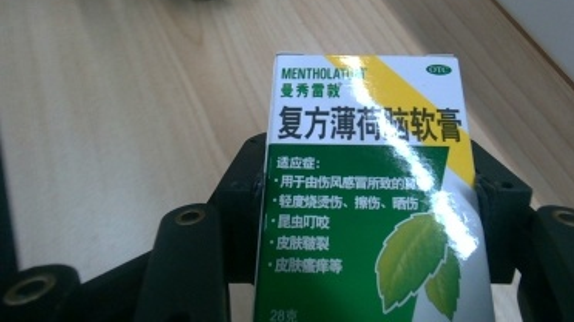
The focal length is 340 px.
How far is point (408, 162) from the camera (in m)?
0.070
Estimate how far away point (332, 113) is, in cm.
7.4
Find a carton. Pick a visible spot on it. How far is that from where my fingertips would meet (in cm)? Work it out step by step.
Where the fingertips would meet: at (352, 162), depth ≈ 11.2 cm
Carton: at (374, 253), depth ≈ 6.4 cm
Ahead = object depth − fingertip depth = 6.4 − 11.2 = -4.8 cm
Right of the fingertips ≈ 0.0 cm
Down from the fingertips ≈ 1.4 cm
Total distance = √(ahead² + right² + down²) = √((-4.8)² + 0.0² + 1.4²) = 5.0 cm
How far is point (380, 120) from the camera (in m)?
0.073
